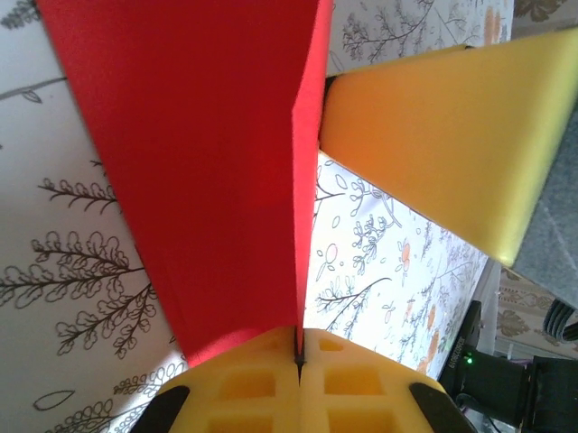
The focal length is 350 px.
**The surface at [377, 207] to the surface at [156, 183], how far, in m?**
0.131 m

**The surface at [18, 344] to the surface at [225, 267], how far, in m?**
0.045 m

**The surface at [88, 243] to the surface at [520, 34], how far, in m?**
0.593 m

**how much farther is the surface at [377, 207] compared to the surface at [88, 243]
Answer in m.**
0.112 m

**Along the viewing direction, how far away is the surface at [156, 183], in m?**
0.079 m

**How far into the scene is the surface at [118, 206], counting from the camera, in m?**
0.078 m

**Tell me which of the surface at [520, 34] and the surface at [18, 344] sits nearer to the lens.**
The surface at [18, 344]

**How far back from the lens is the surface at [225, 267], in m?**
0.092 m

